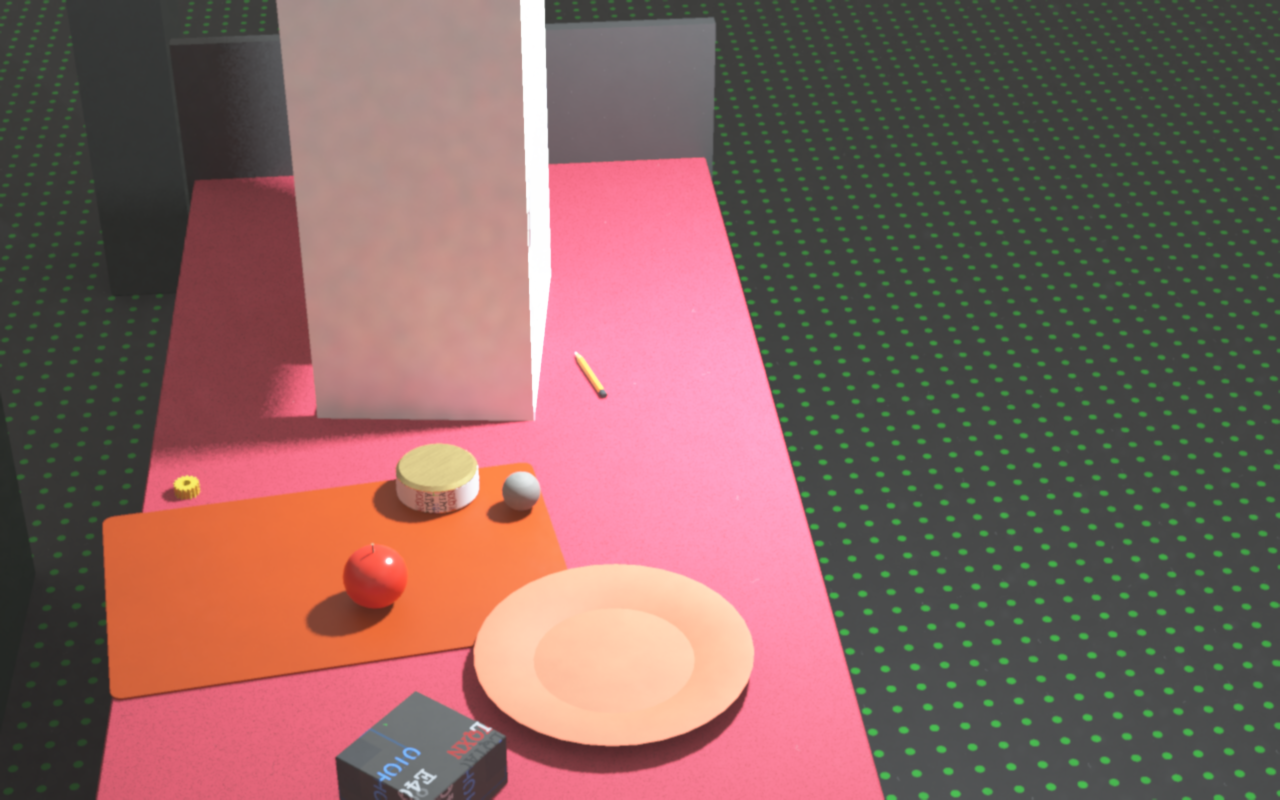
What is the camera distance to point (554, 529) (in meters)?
2.17

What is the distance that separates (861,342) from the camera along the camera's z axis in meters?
3.71

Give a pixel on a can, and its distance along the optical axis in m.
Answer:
[437, 478], 2.180 m

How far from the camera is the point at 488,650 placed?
198.6cm

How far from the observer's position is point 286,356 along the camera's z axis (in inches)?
96.38

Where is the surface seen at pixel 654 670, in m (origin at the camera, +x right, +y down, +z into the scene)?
(0.013, 0.251, 1.977)

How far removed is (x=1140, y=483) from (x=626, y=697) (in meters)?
1.63

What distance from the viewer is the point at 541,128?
2.49 metres

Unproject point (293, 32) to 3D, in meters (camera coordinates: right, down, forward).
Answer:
(-0.340, -0.361, 2.092)

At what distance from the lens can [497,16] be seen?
2.08 m

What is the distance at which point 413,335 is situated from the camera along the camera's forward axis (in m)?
2.28

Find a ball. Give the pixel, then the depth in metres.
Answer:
(521, 491), 2.168 metres

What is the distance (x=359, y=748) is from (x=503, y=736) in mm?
123

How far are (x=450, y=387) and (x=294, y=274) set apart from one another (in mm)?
388

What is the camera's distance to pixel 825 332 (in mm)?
3735

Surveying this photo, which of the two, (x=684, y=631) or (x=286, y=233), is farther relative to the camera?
(x=286, y=233)

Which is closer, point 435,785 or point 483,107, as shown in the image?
point 435,785

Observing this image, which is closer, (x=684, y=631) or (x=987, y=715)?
(x=684, y=631)

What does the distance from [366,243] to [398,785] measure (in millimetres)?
661
